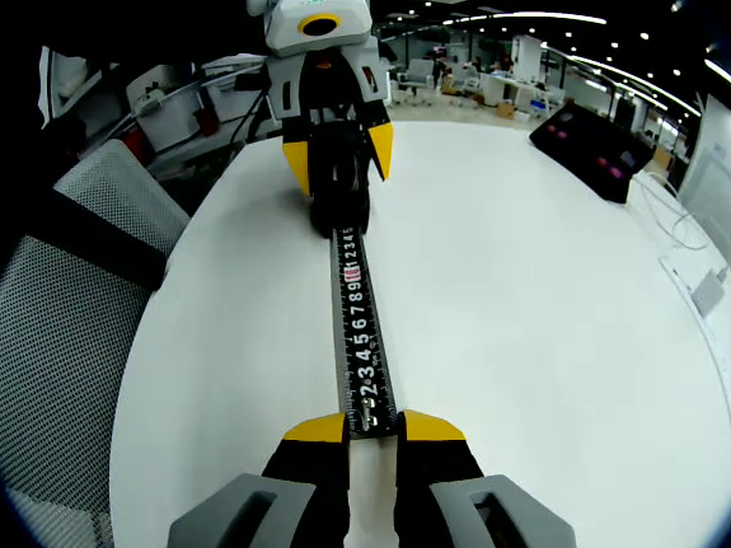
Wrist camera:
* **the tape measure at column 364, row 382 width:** 2.7 centimetres
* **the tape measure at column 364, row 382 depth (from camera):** 12.9 centimetres
